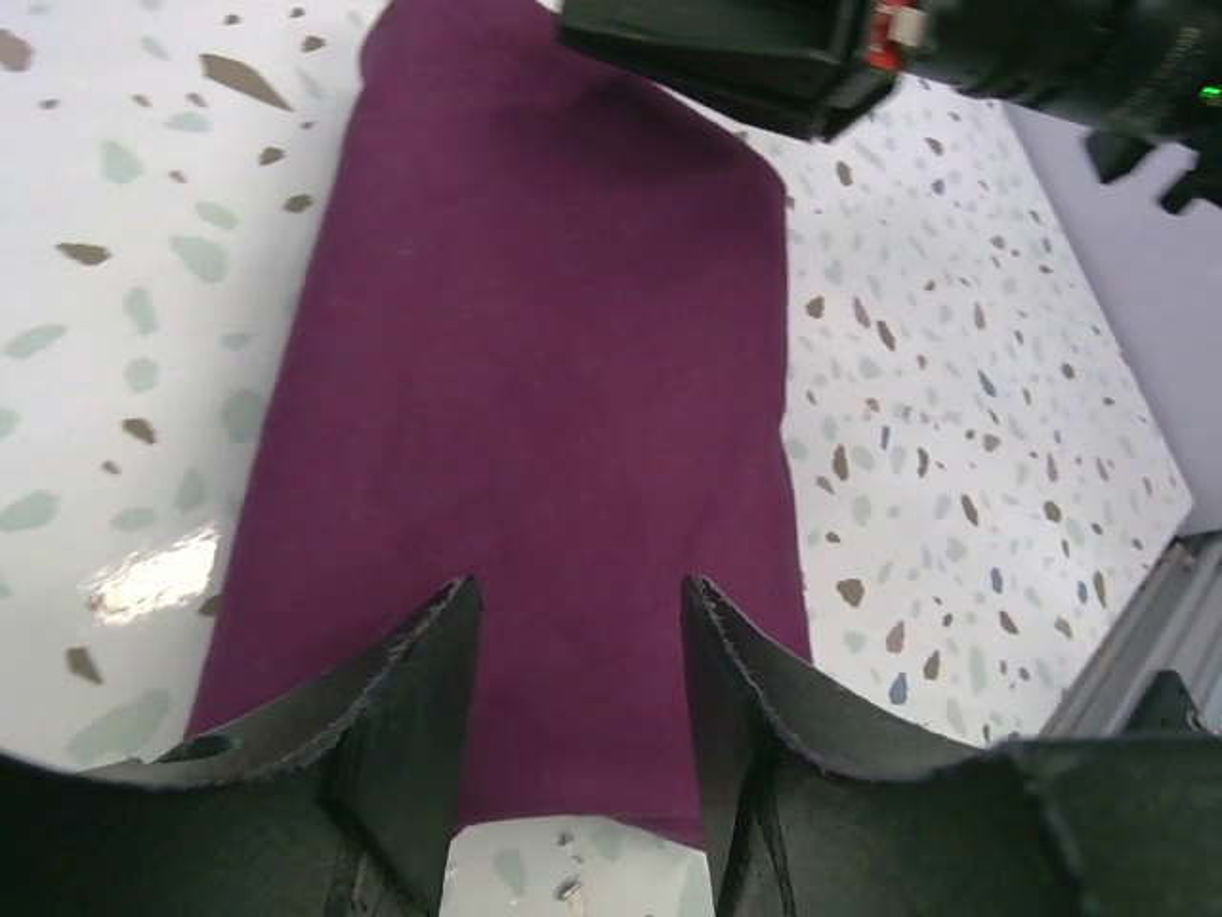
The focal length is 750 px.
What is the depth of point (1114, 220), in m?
0.623
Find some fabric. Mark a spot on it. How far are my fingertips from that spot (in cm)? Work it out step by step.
Where the fingertips would meet: pixel (581, 588), depth ≈ 14.8 cm
Fabric: pixel (545, 415), depth ≈ 24.0 cm
Forward = object depth − fingertip depth = 24.0 − 14.8 = 9.2 cm
Right of the fingertips ≈ -1.7 cm
Down from the fingertips ≈ -4.0 cm
Distance = √(forward² + right² + down²) = √(9.2² + (-1.7)² + (-4.0)²) = 10.2 cm
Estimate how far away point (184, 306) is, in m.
0.244
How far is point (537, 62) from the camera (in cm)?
26.6
